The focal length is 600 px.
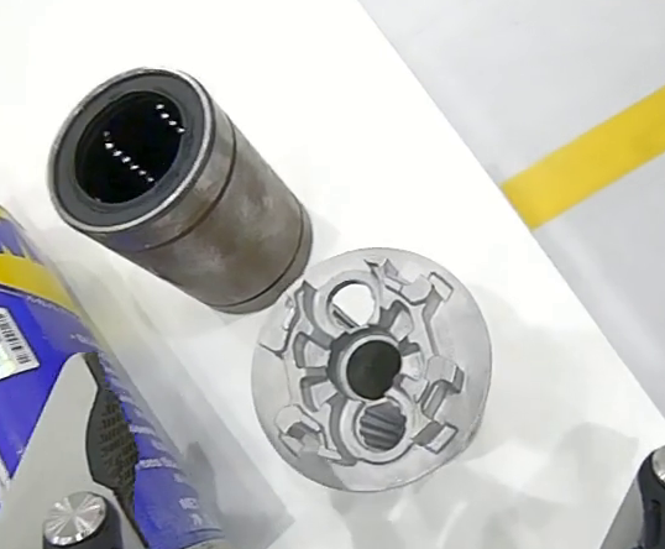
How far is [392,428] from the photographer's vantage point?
0.132 metres

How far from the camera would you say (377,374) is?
14.9 centimetres

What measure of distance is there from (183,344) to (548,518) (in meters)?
0.139

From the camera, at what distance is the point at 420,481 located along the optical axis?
0.593 feet

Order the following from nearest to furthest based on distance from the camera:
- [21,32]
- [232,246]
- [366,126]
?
[232,246], [366,126], [21,32]

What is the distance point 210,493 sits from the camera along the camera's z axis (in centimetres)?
20.4

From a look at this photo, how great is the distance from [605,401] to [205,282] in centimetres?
12.6

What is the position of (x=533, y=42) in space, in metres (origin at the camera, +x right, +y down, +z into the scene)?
(0.349, -0.427, 1.057)

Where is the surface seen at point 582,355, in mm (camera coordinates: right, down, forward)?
(74, 25, 176)

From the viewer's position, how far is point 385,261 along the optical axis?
138 millimetres

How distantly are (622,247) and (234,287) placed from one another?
2.723ft

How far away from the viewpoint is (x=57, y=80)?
295mm

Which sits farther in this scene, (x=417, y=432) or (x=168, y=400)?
(x=168, y=400)

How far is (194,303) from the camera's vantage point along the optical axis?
0.231 m

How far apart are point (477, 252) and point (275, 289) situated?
0.069 metres

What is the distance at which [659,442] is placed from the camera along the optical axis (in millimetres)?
159

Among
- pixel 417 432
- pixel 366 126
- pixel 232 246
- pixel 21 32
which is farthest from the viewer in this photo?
pixel 21 32

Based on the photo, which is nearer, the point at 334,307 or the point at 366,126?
the point at 334,307

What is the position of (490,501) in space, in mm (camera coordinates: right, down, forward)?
(44, 67, 172)

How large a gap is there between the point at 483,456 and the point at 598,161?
88.3 cm

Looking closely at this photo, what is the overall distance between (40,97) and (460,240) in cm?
20.9

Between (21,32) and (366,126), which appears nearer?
(366,126)

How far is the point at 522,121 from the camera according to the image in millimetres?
1016
